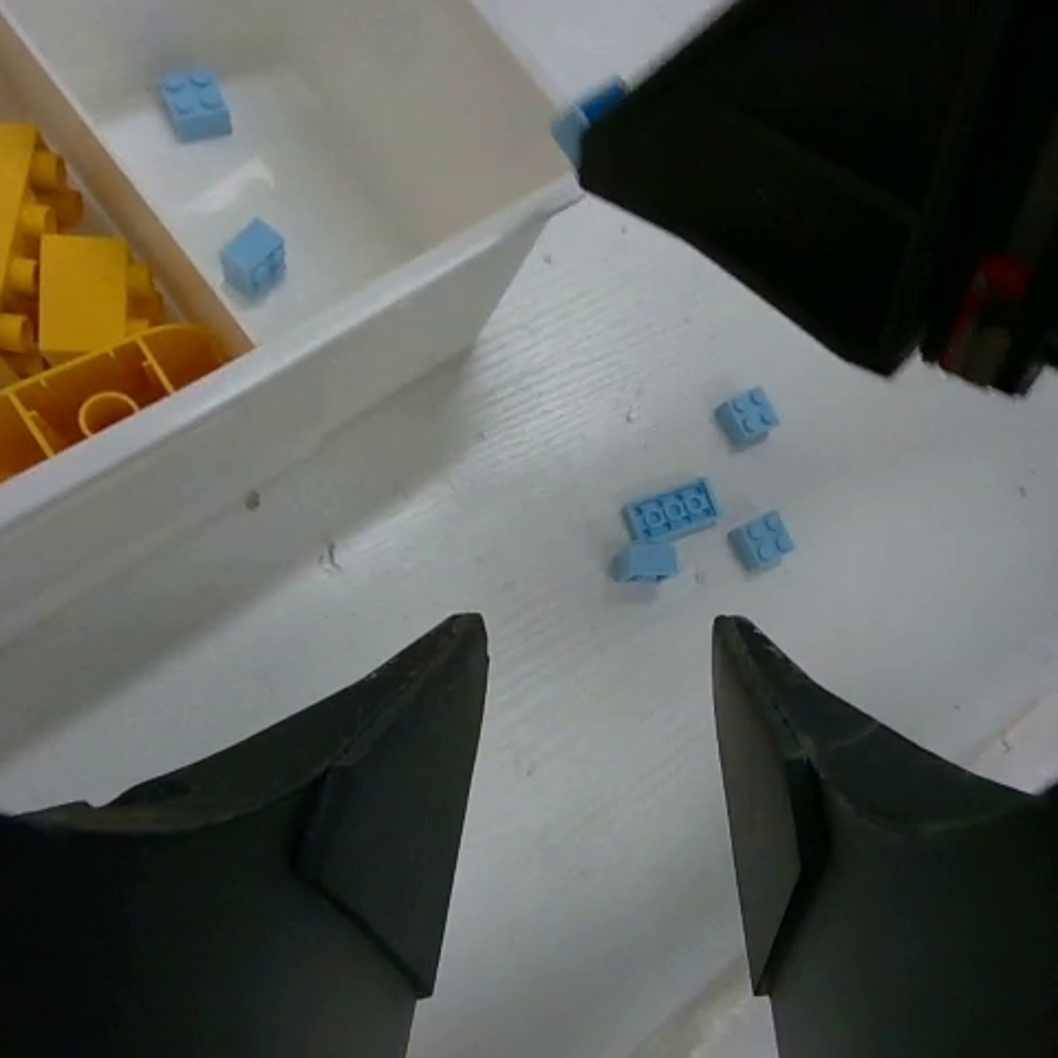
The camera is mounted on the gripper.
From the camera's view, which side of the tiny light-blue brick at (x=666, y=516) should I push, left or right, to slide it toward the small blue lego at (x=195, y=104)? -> Right
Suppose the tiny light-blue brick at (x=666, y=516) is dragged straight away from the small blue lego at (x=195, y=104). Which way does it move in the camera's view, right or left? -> Right
